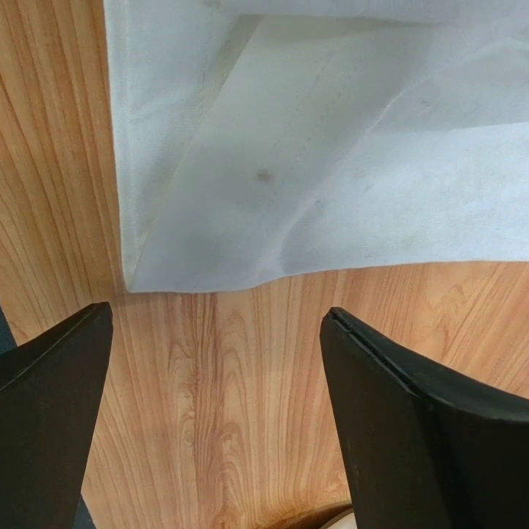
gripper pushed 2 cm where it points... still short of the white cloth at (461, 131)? Yep
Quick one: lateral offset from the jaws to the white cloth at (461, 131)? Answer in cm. Looks like 7.3 cm to the right.
